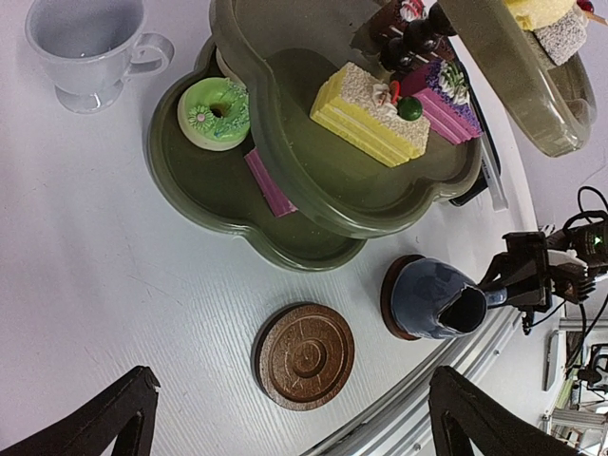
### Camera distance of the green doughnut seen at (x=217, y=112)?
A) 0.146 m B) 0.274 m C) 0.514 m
B) 0.274 m

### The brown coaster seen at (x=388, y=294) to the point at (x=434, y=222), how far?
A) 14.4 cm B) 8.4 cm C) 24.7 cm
A) 14.4 cm

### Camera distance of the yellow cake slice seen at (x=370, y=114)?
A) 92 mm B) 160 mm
B) 160 mm

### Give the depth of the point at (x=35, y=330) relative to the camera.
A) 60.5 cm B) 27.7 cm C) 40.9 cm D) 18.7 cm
D) 18.7 cm

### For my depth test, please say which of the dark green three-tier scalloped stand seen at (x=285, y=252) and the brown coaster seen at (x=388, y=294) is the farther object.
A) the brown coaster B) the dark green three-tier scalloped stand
A) the brown coaster

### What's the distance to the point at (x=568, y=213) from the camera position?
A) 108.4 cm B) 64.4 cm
B) 64.4 cm

